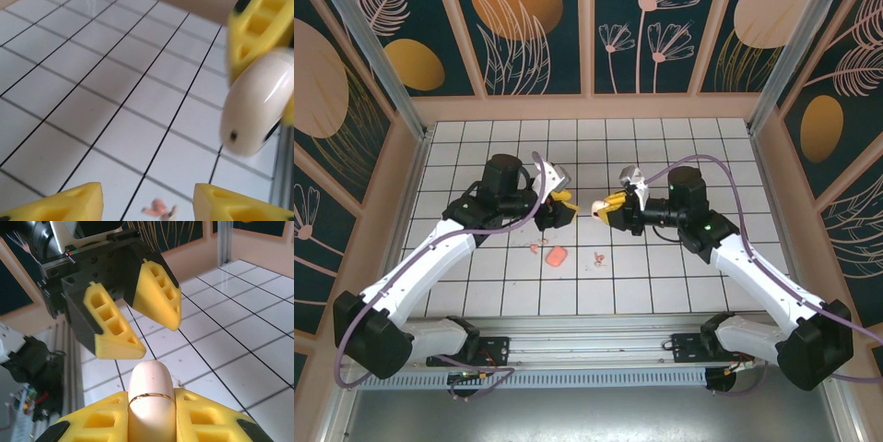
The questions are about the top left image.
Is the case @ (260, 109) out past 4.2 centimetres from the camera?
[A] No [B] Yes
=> B
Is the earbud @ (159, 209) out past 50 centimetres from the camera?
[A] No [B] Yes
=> A
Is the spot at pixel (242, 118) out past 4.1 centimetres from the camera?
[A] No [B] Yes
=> B
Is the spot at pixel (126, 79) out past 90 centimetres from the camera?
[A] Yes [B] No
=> B
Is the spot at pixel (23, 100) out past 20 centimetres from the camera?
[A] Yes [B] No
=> A
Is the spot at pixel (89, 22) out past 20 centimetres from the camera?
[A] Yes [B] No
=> A
